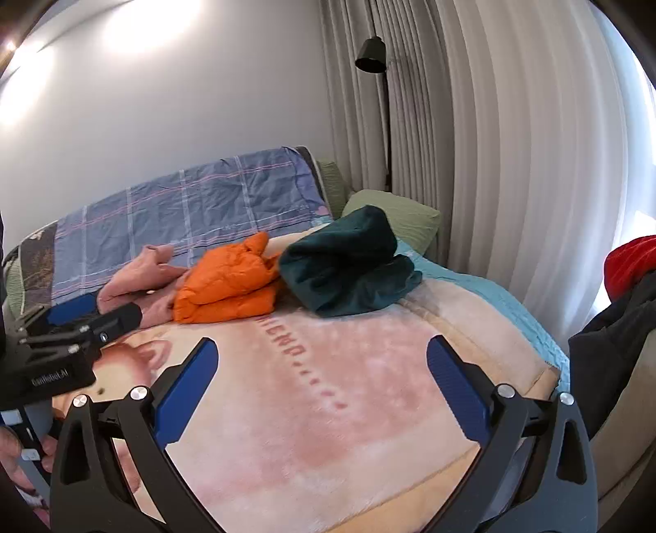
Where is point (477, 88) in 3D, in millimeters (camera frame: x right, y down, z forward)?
(539, -638, 599)

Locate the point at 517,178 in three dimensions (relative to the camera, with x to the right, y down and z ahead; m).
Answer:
(0.644, -0.302, 0.623)

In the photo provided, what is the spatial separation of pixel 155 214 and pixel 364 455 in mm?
1285

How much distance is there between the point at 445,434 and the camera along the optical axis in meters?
0.209

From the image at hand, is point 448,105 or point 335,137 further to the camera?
point 335,137

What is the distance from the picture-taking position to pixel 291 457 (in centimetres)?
21.0

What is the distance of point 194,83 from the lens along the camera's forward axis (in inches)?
40.52

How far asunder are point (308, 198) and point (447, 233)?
2.286 feet

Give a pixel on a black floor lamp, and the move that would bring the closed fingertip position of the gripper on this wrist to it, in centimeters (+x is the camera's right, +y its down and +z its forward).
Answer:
[371,53], offset (19.0, -91.9, 61.8)

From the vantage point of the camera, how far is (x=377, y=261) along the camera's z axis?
0.461m

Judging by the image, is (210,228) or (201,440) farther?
(210,228)

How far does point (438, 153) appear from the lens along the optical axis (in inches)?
34.12

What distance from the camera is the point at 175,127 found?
1082 millimetres

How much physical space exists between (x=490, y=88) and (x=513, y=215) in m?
0.459

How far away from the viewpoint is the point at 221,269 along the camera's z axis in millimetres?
475

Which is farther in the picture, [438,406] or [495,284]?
[495,284]

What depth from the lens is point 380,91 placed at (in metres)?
1.004

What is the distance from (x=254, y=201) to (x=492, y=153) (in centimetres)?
106.7
